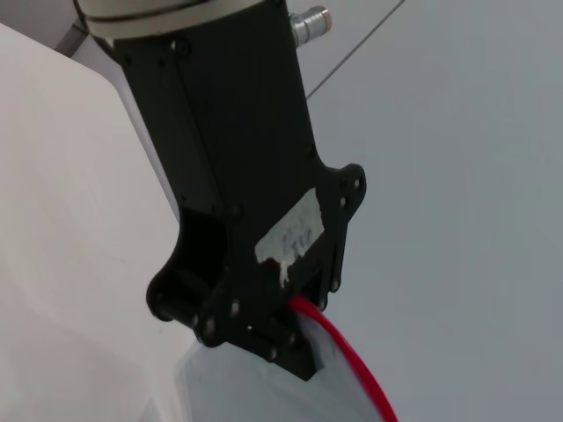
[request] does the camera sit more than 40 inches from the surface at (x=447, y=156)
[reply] No.
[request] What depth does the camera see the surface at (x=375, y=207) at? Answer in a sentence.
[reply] The surface at (x=375, y=207) has a depth from the camera of 17.6 inches.
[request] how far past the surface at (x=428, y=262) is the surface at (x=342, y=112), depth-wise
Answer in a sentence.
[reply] The camera's distance to the surface at (x=342, y=112) is greater than its distance to the surface at (x=428, y=262) by 3.2 inches.
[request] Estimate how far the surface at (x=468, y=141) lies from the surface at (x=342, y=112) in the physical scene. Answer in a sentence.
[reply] distance from the surface at (x=342, y=112) to the surface at (x=468, y=141) is roughly 4.8 inches
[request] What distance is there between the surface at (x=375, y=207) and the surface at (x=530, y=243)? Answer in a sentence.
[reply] The distance from the surface at (x=375, y=207) to the surface at (x=530, y=243) is 4.9 inches.
